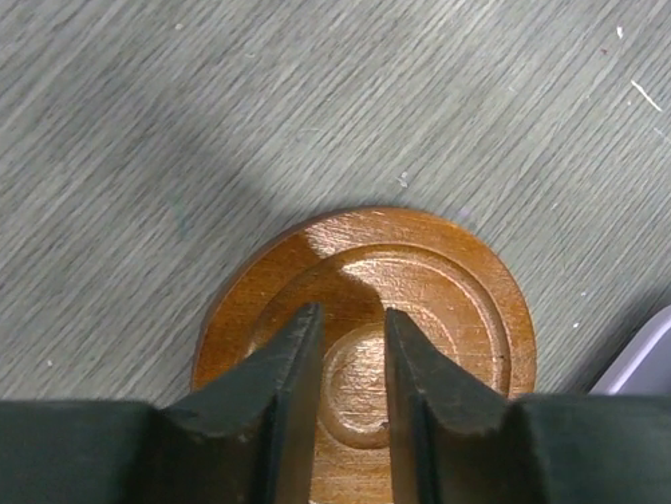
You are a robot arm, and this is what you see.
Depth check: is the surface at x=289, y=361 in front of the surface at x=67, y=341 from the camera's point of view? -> yes
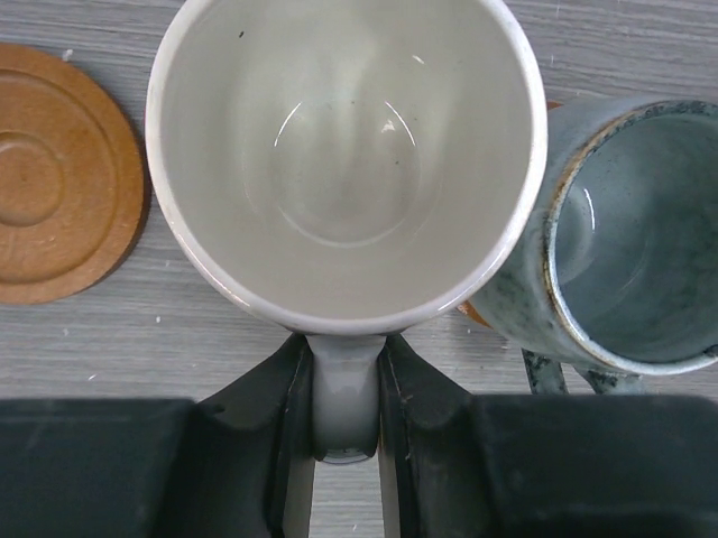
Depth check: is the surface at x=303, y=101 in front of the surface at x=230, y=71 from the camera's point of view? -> no
